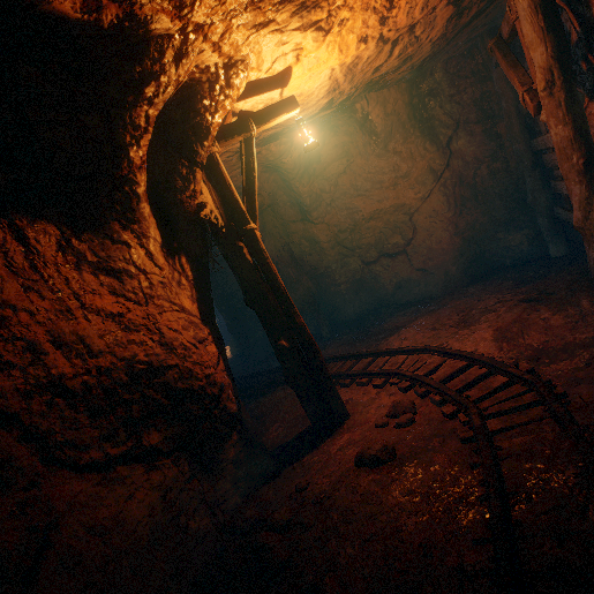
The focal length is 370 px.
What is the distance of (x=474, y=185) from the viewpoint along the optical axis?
8.13 metres

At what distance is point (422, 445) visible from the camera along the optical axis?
150 inches

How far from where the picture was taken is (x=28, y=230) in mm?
3195

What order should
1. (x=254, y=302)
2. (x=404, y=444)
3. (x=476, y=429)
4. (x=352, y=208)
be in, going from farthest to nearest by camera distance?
1. (x=352, y=208)
2. (x=254, y=302)
3. (x=404, y=444)
4. (x=476, y=429)

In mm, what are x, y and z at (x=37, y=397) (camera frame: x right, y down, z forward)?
(-1934, 760, 2848)

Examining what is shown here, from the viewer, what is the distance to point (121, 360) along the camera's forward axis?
3.47 metres

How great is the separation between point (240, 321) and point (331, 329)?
2.90 metres

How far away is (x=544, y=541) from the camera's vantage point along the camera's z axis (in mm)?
2264

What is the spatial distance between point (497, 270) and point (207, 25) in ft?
24.7

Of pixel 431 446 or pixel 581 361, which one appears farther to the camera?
pixel 581 361

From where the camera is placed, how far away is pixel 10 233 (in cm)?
308

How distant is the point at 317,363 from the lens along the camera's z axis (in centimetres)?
505

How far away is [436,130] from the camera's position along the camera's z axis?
318 inches

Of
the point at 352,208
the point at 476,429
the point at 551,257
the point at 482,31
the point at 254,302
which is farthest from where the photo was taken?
the point at 352,208

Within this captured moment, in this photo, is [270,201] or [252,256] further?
[270,201]

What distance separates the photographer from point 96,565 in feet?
9.05

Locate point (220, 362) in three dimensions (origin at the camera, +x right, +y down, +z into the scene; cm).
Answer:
(-93, 83, 460)

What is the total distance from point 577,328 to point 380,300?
17.9ft

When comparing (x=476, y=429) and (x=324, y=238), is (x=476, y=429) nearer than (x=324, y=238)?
Yes

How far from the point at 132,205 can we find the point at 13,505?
2.65 meters

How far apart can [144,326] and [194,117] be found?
2.33 meters

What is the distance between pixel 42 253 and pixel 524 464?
4393 mm

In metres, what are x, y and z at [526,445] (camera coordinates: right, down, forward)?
(2.03, 1.32, 3.08)
